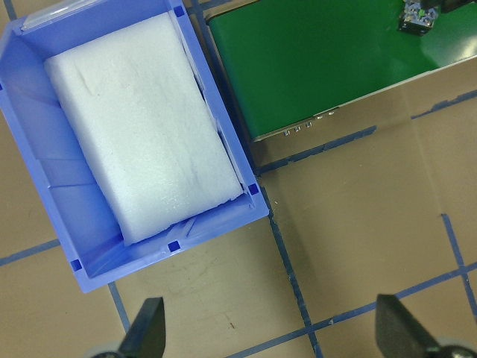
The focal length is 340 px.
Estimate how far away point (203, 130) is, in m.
0.438
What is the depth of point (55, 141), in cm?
38.6
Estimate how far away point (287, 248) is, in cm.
48.6
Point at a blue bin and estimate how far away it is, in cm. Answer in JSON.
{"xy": [85, 224], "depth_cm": 37.5}
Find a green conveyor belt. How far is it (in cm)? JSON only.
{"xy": [300, 57], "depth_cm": 40.7}
